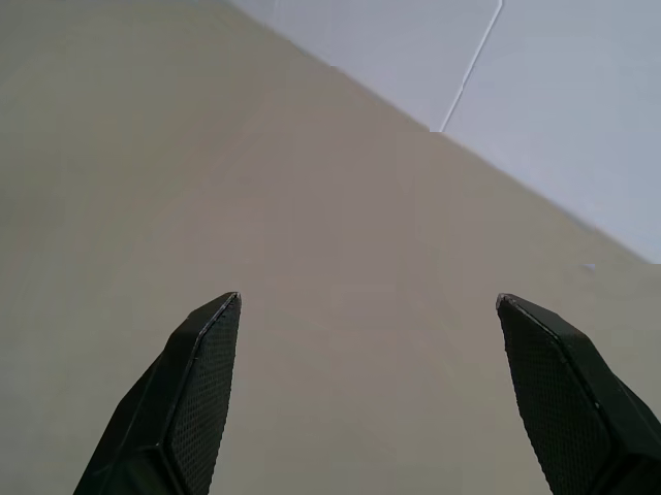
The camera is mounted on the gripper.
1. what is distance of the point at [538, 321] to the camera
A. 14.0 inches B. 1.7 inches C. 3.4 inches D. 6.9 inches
C.
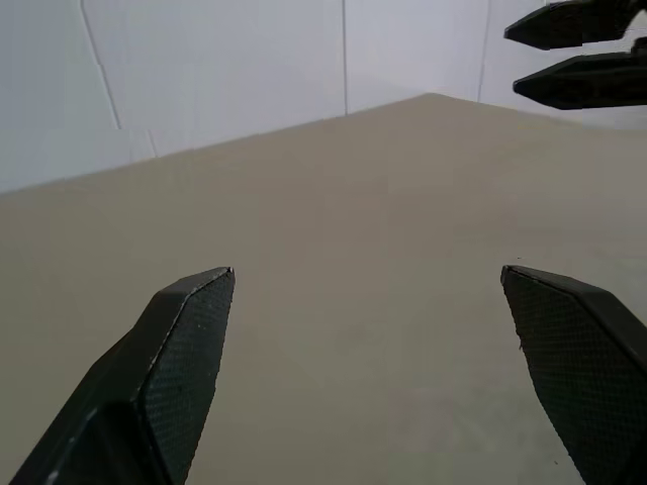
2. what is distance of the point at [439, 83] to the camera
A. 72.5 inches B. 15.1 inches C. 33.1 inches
C.
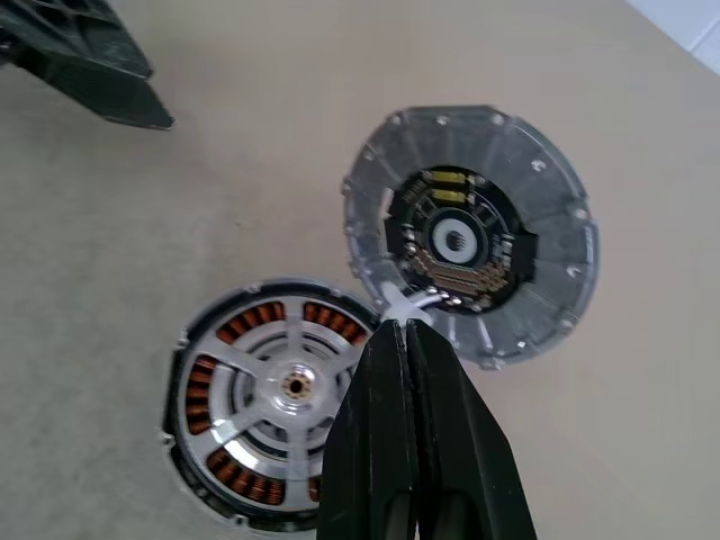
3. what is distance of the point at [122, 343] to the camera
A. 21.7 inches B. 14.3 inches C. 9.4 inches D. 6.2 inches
D.
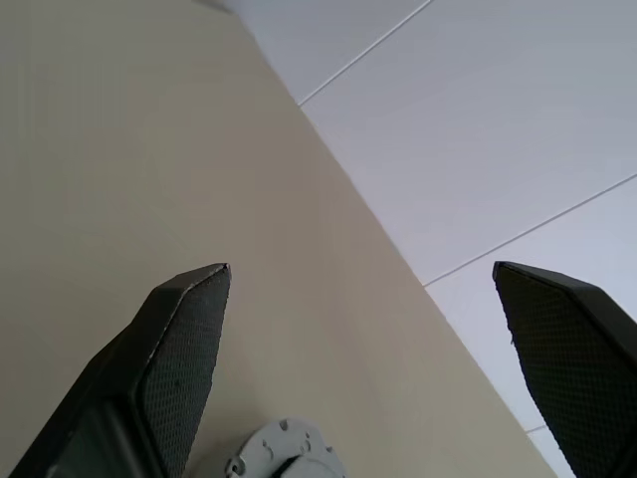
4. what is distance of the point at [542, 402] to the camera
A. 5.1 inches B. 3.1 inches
B.
